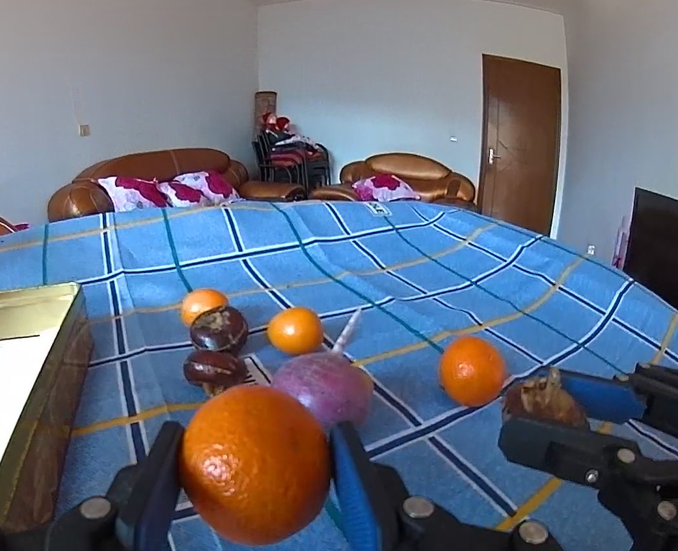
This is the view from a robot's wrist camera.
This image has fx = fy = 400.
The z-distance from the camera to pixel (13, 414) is 17 centimetres.
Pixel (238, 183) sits 357 centimetres from the camera.
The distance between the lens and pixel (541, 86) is 359 centimetres.
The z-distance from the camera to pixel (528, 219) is 407 centimetres.
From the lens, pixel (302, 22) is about 405 centimetres away.
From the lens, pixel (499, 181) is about 406 centimetres away.
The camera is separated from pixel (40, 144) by 202 centimetres.
